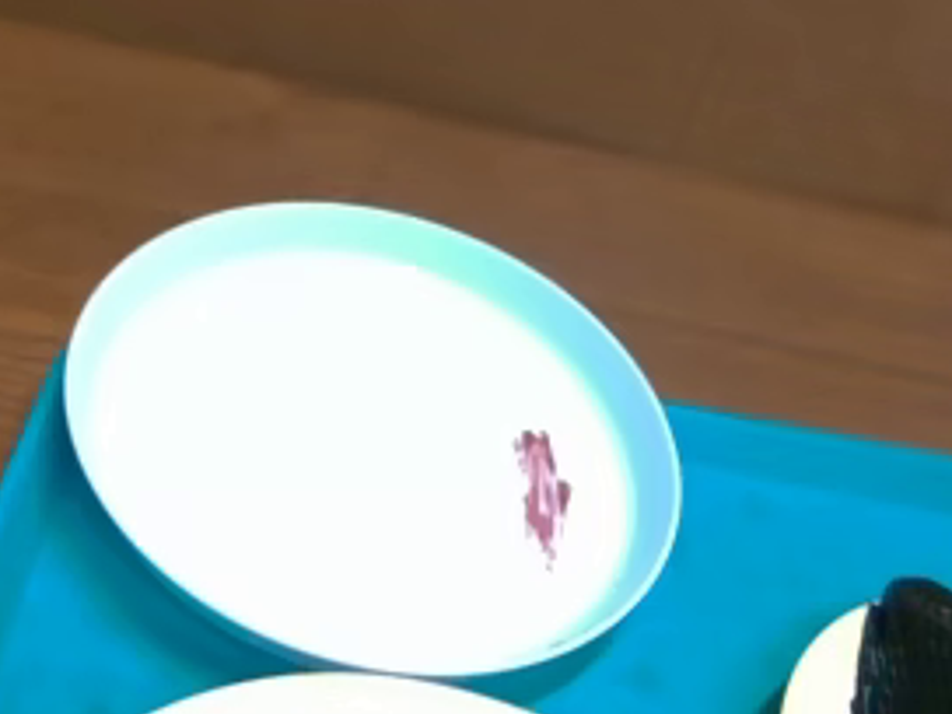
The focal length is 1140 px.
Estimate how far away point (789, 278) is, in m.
0.53
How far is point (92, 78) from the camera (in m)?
0.57
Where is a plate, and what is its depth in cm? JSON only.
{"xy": [379, 456], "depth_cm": 35.4}
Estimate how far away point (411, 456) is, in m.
0.35
